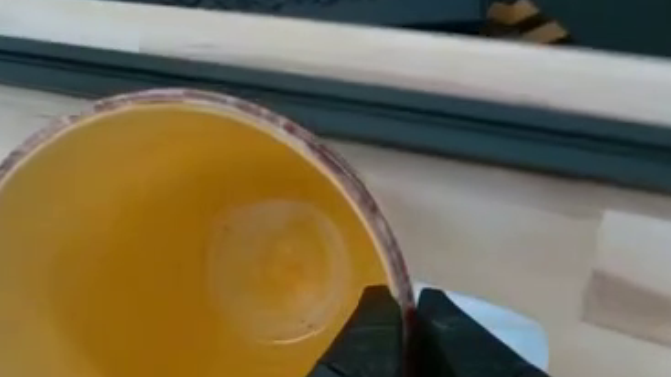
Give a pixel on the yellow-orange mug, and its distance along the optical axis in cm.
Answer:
[152,268], 14.3 cm

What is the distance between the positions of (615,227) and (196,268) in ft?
0.450

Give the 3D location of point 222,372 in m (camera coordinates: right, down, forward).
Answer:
(-0.028, 0.046, 0.146)

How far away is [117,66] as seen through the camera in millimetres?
256

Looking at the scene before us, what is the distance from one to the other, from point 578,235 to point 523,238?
0.018 meters

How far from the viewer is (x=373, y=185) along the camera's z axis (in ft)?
0.741

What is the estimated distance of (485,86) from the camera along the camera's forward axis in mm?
206

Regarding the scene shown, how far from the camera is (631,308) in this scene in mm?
191

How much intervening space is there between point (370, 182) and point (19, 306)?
134 millimetres

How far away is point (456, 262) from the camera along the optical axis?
0.212m

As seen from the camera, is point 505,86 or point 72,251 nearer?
point 72,251

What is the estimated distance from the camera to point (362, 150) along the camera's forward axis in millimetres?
228

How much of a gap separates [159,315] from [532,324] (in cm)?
12.5

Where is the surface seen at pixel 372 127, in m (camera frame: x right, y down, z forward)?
(0.013, -0.022, 0.216)

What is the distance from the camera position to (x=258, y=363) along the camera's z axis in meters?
0.150

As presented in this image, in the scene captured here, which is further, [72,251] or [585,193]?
[585,193]

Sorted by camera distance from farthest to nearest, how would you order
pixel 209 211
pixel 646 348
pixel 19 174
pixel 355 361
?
pixel 646 348, pixel 209 211, pixel 19 174, pixel 355 361

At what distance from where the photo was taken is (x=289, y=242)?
15.1cm
